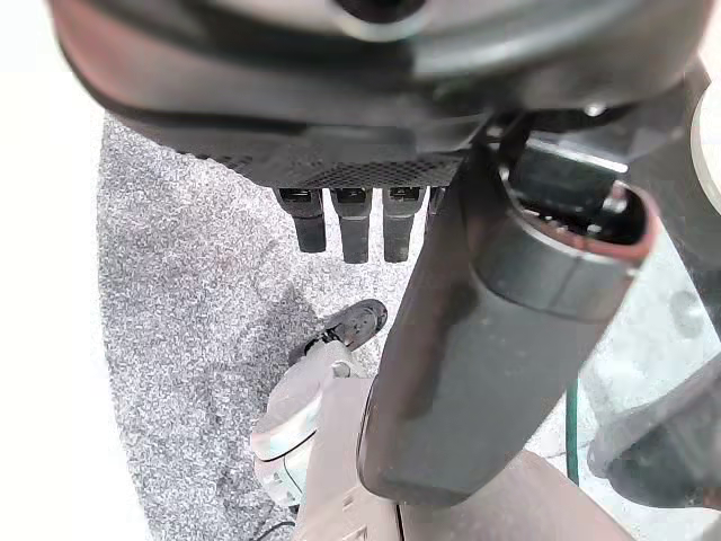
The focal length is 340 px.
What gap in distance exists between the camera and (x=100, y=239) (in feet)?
1.697

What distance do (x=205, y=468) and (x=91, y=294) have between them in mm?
311

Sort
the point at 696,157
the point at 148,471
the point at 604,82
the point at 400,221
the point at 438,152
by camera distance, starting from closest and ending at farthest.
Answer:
1. the point at 604,82
2. the point at 438,152
3. the point at 400,221
4. the point at 696,157
5. the point at 148,471

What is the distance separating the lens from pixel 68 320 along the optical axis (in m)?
0.497

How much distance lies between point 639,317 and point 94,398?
3.009 ft

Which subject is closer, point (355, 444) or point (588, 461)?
point (355, 444)

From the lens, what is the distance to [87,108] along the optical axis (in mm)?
533

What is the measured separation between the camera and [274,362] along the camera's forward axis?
543 millimetres

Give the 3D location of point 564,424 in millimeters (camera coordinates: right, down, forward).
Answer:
(361, 264, 645)

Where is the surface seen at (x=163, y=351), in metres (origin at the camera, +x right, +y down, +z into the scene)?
(-0.321, 0.099, 0.515)

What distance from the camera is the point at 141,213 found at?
1.745ft

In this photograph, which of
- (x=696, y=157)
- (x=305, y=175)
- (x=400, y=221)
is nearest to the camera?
(x=305, y=175)

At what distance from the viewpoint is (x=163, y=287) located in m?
0.526

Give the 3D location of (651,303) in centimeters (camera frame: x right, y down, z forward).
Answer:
(50.9, 3.3, 62.0)

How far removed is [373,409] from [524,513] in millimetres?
61

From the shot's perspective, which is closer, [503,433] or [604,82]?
[604,82]

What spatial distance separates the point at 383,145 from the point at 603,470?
80.7 cm

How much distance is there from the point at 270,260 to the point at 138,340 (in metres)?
0.227

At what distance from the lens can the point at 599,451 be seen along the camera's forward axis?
642 mm

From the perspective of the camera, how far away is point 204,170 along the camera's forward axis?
555 mm

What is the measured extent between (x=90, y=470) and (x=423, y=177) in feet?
2.101

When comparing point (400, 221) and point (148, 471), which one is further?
point (148, 471)

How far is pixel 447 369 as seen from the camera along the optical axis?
0.062m
